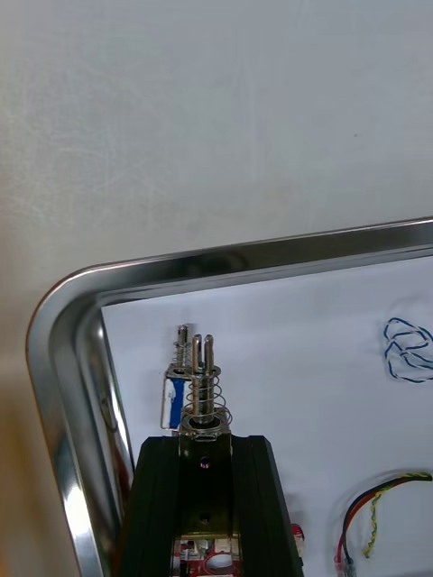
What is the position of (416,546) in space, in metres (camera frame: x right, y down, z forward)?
(0.129, 0.165, 0.217)

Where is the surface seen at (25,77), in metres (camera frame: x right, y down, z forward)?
(-0.083, -0.092, 0.160)

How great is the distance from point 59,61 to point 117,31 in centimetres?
3.0

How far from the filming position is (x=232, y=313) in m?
0.183

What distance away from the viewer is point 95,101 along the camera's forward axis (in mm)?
163

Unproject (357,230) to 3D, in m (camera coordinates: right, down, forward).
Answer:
(0.063, -0.021, 0.149)

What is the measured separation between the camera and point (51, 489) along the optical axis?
195 millimetres

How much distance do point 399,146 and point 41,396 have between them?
20.8 centimetres

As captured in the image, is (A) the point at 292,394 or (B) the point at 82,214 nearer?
(B) the point at 82,214

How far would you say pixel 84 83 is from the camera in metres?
0.162

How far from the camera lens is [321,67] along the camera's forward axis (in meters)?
0.168

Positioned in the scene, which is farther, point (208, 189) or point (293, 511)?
point (293, 511)

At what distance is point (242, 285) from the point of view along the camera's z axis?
0.592ft

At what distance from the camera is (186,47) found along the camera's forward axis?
6.38 inches

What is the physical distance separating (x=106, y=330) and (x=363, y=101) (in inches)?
6.71

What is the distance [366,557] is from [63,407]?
206mm

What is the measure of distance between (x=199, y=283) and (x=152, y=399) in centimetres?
6.8

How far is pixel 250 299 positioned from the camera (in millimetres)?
182

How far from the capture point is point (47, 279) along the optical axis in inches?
6.93

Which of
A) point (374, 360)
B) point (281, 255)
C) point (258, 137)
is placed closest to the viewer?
point (281, 255)

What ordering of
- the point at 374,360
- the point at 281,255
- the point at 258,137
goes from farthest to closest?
the point at 374,360 > the point at 258,137 > the point at 281,255

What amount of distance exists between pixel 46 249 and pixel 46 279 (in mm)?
15

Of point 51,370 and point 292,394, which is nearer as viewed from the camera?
point 51,370
